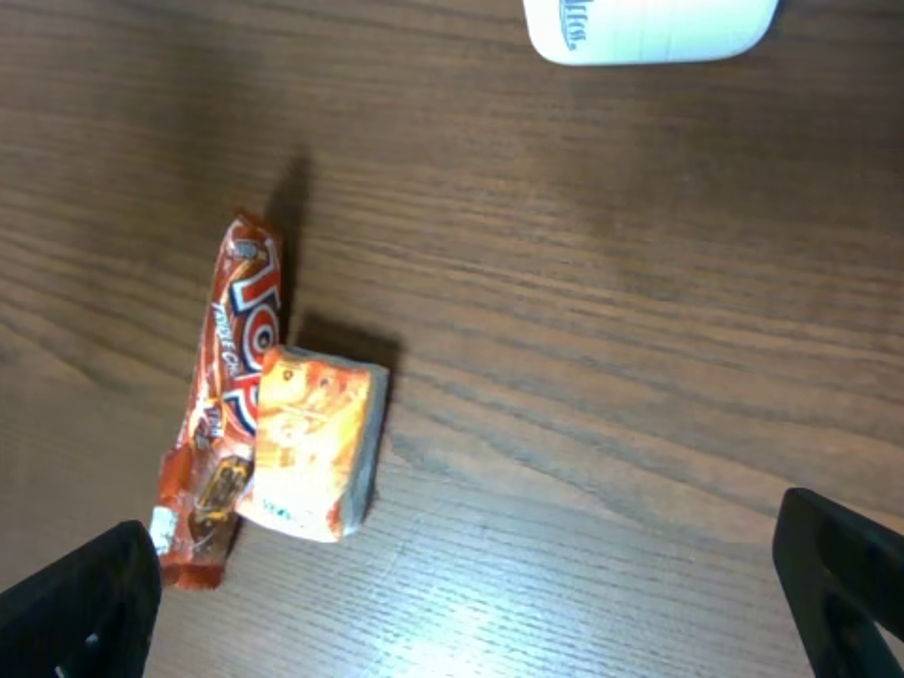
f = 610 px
Q1. how much to nudge the hand left or right for the packet at (209, 460)
A1. Approximately 0.106 meters left.

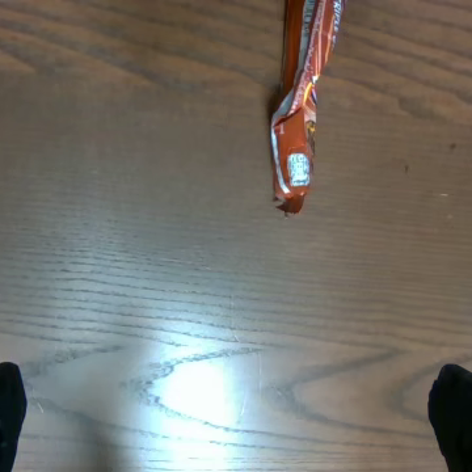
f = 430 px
Q2. how much to nudge the hand left or right for the red packet at (311, 30)
A2. Approximately 0.051 meters right.

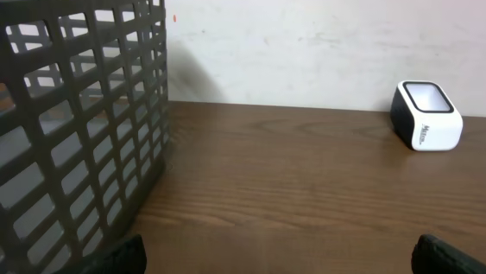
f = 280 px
Q3. how much to nudge the hand left or right for the white barcode scanner at (426, 119)
A3. Approximately 0.242 meters right.

